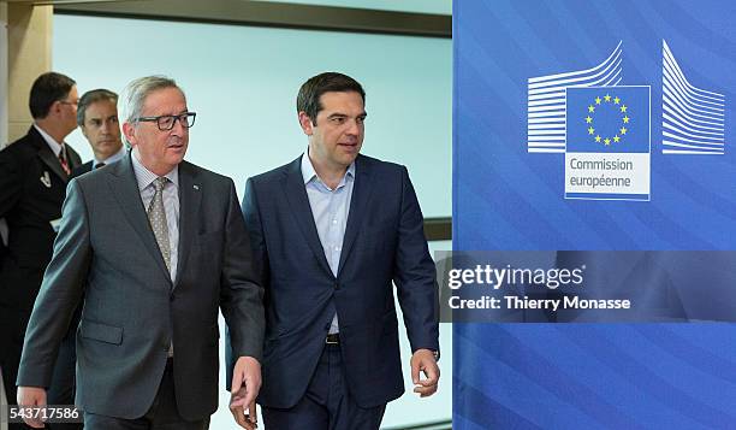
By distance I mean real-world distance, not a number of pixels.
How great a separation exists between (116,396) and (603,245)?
165cm

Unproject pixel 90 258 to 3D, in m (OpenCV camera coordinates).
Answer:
(-0.91, 0.14, 4.20)

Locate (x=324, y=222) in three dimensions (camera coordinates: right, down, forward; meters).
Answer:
(-0.15, 0.03, 4.48)

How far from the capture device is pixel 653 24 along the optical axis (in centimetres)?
401

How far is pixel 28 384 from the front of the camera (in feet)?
13.7

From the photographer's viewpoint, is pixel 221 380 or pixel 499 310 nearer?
pixel 499 310

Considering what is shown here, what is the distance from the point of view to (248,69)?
279 inches

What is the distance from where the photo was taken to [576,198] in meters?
4.11

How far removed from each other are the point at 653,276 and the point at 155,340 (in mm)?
1611

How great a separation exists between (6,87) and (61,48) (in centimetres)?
35

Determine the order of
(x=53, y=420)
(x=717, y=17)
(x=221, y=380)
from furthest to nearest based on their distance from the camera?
(x=221, y=380) → (x=53, y=420) → (x=717, y=17)

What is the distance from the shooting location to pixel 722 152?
392 centimetres

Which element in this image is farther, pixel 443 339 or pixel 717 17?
pixel 443 339

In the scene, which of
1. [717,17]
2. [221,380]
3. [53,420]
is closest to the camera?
[717,17]

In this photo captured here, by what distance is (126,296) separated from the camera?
4145mm

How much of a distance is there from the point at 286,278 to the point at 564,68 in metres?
1.20

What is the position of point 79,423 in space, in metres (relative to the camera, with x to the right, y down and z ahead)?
(-1.39, 1.01, 6.17)

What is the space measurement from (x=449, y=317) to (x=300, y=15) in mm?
3180

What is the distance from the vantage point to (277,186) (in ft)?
14.7

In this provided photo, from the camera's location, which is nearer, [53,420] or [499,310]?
[499,310]

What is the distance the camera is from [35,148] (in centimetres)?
621

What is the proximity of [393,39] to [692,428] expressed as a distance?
418 centimetres

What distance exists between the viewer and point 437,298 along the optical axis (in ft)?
14.8
